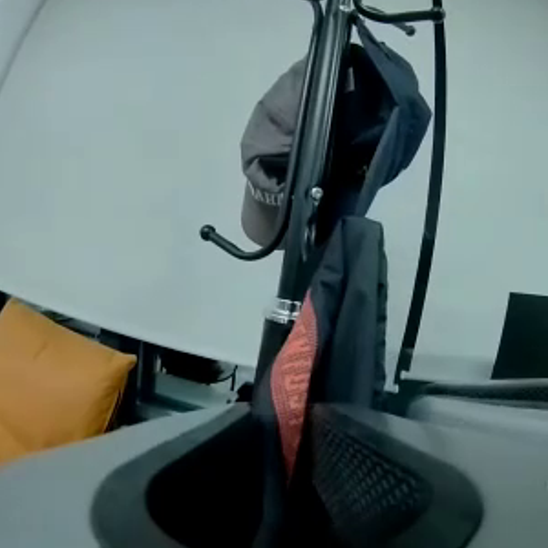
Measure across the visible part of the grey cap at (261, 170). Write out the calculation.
Actual size ~ 23.9 cm
Edges: (249, 238), (279, 76)
Apparent size = sqrt((279 - 249)**2 + (238 - 76)**2) = 165 px
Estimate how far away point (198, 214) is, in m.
0.676
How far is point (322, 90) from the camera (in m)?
0.268
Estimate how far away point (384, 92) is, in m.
0.254
